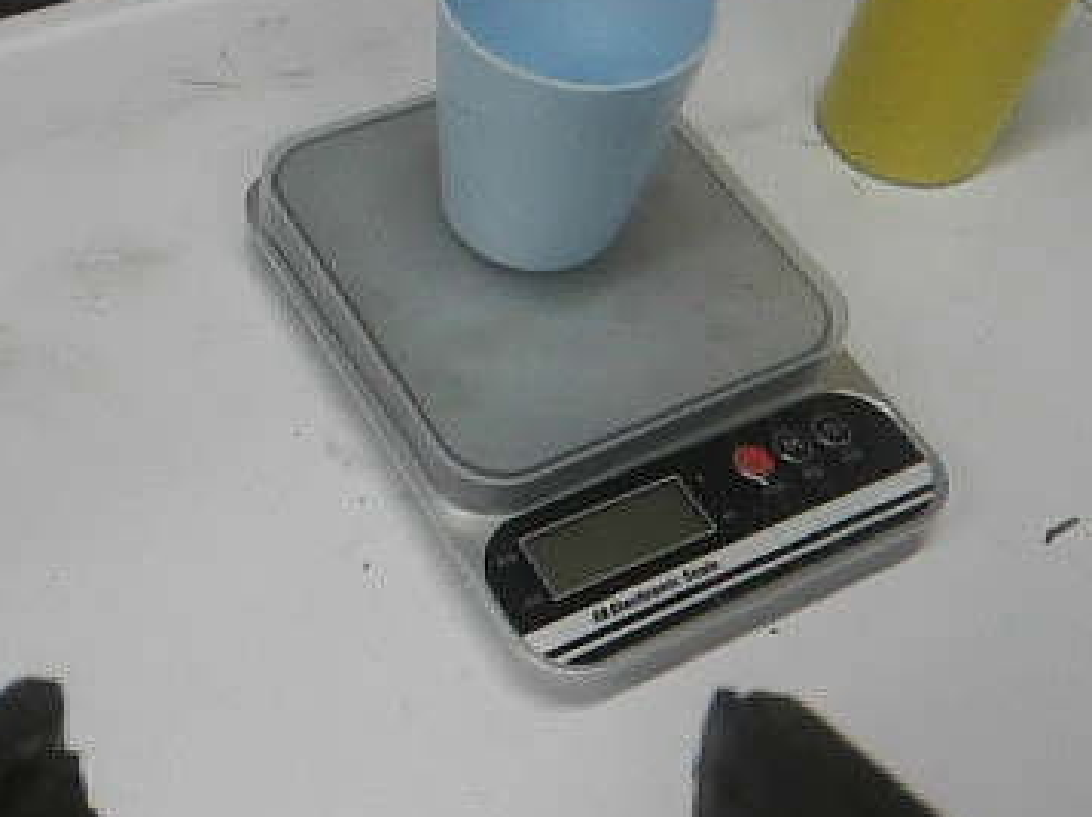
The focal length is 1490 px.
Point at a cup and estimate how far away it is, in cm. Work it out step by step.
Pixel: (578, 13)
Endpoints: (437, 86), (687, 86)
Size in pixels = 687 - 437 = 250 px
Physical size ≈ 6.7 cm
Depth = focal length × physical size / size in pixels = 1490 × 6.7 / 250 = 39.9 cm
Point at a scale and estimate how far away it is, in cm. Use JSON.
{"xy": [645, 440], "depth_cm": 42.5}
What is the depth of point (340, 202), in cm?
45.9
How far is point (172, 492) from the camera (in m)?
0.438
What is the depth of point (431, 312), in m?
0.438
